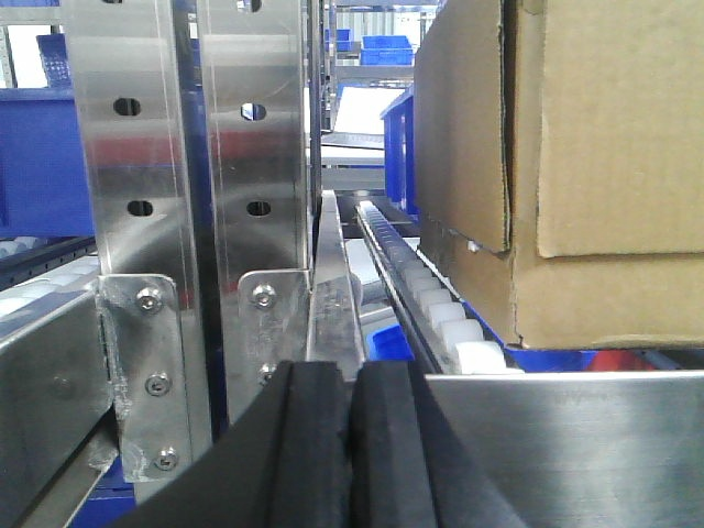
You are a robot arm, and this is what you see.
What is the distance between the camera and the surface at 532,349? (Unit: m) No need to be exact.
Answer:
0.27 m
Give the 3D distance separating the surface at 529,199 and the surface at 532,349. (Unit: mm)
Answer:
75 mm
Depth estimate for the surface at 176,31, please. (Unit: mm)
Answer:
251 mm
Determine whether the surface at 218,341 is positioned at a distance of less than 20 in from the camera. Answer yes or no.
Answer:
Yes
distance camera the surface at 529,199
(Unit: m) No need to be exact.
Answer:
0.25 m
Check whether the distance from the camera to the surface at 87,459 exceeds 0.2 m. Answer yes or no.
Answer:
Yes
